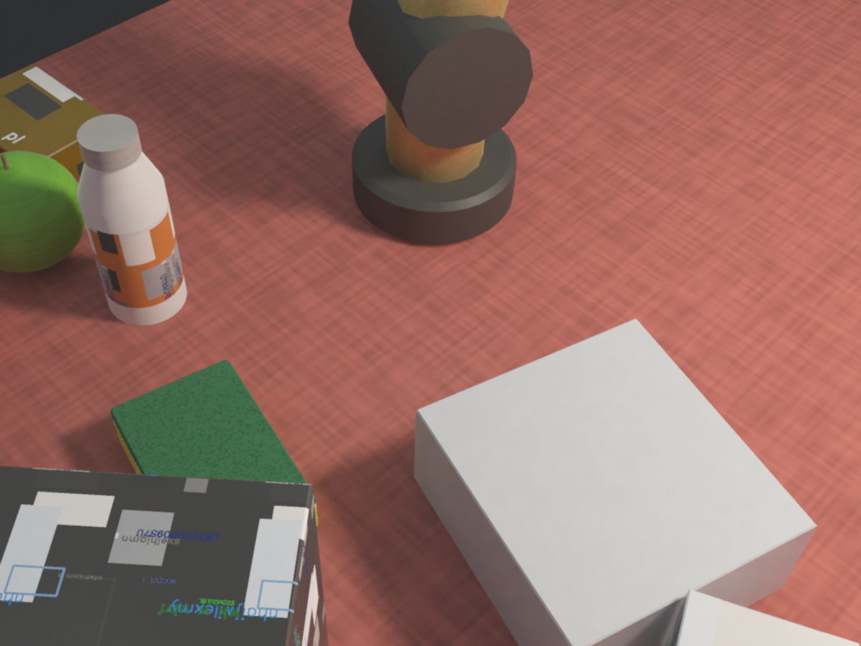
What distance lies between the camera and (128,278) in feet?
1.973

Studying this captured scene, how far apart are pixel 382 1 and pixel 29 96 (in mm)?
266

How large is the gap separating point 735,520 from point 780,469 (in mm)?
104

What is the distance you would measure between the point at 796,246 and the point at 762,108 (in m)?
0.141

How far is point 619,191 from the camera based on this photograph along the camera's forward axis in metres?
0.719

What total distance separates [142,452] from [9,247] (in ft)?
0.529

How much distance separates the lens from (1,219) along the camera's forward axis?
607mm

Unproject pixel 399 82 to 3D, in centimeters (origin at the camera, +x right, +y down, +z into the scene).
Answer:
(-1.7, -13.1, 59.2)

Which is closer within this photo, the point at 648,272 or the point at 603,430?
the point at 603,430

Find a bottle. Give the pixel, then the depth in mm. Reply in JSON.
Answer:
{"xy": [129, 222], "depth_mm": 571}

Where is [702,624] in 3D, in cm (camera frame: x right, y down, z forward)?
(11.1, 12.3, 44.5)

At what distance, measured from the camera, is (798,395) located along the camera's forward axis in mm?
609

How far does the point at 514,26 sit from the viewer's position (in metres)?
0.841

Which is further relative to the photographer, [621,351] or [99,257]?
[99,257]

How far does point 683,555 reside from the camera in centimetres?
47.4

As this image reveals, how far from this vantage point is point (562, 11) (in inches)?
33.75

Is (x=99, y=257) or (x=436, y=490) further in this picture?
(x=99, y=257)

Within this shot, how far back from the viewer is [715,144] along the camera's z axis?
0.753 m
